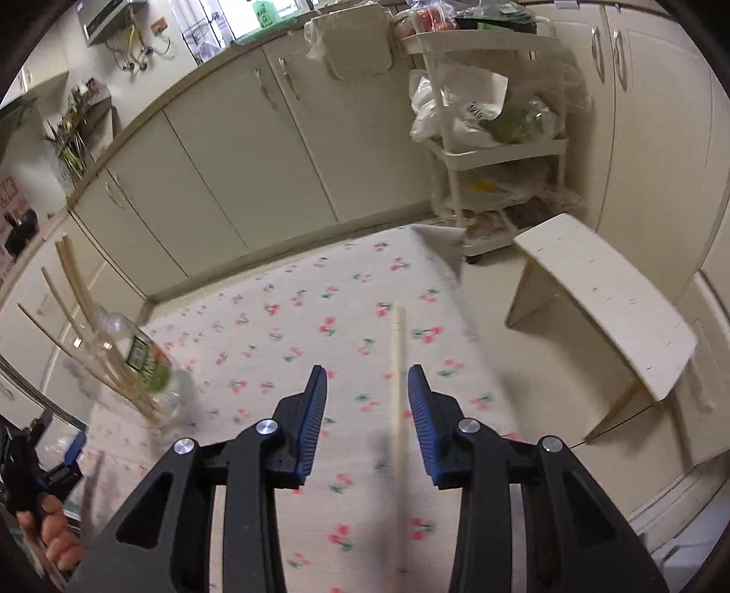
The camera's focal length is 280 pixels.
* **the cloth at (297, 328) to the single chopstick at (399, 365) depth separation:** 5 centimeters
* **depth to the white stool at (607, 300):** 32 centimeters
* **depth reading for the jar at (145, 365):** 17 centimeters
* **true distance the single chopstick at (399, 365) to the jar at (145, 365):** 21 centimeters
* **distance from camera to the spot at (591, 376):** 46 centimeters
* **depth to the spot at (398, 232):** 26 centimeters
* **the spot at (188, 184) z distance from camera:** 77 centimeters
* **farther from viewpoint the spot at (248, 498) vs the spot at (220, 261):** The spot at (220, 261)
